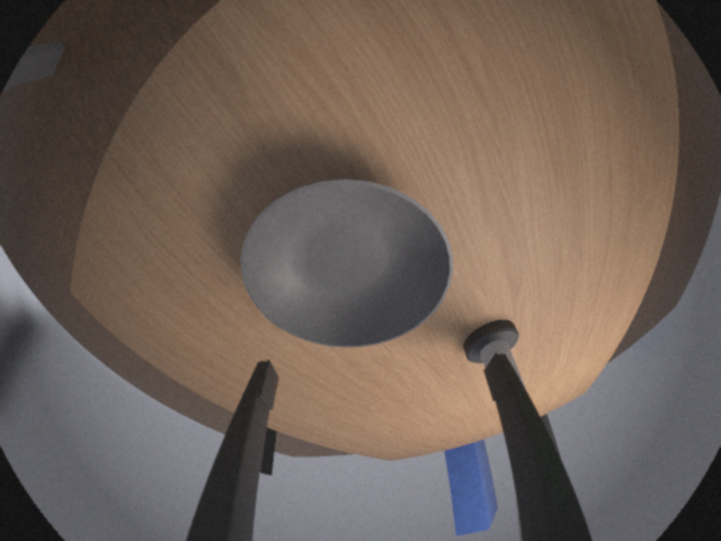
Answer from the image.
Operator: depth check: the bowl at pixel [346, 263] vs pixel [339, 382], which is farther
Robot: pixel [339, 382]
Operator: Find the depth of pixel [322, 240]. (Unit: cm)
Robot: 22.4 centimeters
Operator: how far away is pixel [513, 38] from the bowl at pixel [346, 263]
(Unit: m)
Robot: 0.259 meters
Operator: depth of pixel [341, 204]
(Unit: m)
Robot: 0.195 meters
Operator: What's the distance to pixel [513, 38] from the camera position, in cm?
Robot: 10.9 centimeters
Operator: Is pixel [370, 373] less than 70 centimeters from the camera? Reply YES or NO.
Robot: YES
